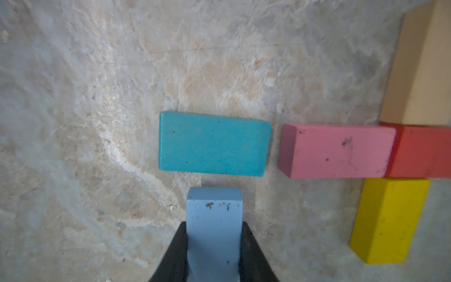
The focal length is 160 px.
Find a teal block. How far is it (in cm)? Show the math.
Location: (214, 144)
Edge pixels: (158, 140), (268, 147)
Size in the image = √((268 − 158)² + (147 − 140)²) = 110 px
Physical size ≈ 6.0 cm
Depth = focal length × physical size ÷ size in the image = 160 × 6.0 ÷ 110 = 8.7 cm
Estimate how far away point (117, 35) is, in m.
0.083
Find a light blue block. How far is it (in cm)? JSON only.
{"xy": [214, 207], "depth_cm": 8.0}
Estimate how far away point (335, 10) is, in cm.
9.0
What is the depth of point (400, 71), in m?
0.094
